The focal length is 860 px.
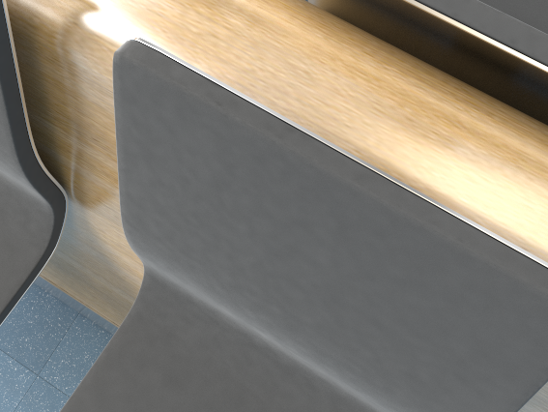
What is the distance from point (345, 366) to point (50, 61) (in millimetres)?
493

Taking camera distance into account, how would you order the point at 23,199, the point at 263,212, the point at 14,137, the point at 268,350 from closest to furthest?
the point at 263,212 < the point at 14,137 < the point at 268,350 < the point at 23,199

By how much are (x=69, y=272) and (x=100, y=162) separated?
17.9 inches

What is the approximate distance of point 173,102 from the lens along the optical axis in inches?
31.4

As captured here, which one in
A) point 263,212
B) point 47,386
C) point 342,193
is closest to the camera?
point 342,193

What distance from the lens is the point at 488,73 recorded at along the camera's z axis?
1111 mm

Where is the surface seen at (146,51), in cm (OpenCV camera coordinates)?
(-12, -14, 80)

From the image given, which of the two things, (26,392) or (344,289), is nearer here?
(344,289)

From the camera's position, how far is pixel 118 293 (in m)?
1.46

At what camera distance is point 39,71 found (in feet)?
3.39

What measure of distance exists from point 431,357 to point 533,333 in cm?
14

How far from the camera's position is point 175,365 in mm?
1226

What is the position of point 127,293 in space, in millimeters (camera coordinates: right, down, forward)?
(-247, 147, 1433)

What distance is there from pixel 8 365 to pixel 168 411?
1.86ft

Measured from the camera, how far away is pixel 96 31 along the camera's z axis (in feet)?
3.08

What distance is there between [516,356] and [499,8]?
703mm

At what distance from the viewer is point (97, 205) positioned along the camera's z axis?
1.23 metres

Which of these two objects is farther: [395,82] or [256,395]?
[256,395]

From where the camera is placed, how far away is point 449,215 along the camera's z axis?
2.40 feet

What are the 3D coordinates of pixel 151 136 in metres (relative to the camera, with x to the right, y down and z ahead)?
(-0.12, -0.07, 0.86)

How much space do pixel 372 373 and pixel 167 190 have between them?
31cm

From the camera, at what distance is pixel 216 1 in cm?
92

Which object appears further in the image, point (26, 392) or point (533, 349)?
point (26, 392)
